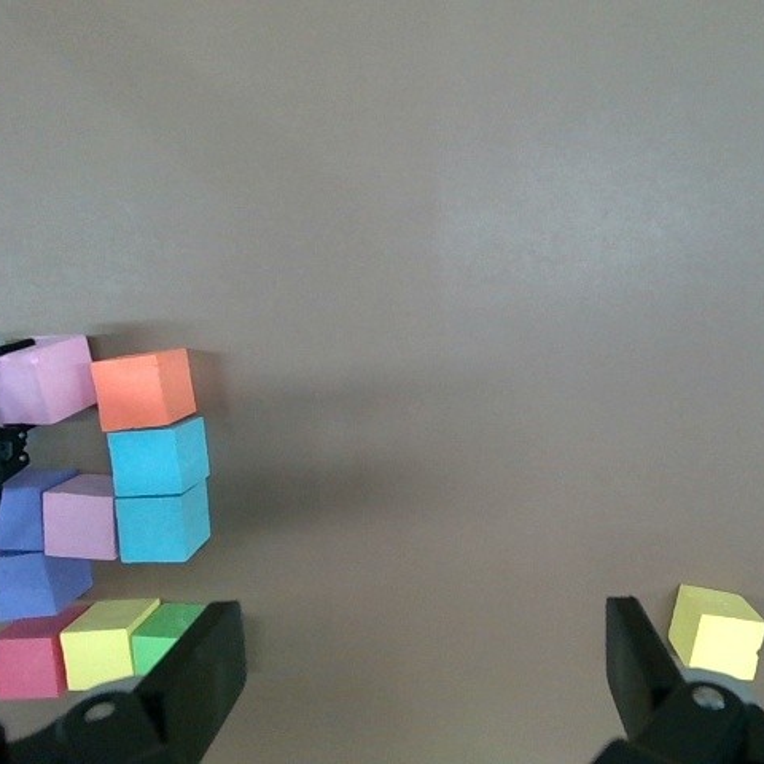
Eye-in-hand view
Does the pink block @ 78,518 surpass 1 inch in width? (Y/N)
Y
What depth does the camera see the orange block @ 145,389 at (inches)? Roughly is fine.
21
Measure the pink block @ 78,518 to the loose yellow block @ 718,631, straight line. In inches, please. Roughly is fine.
23
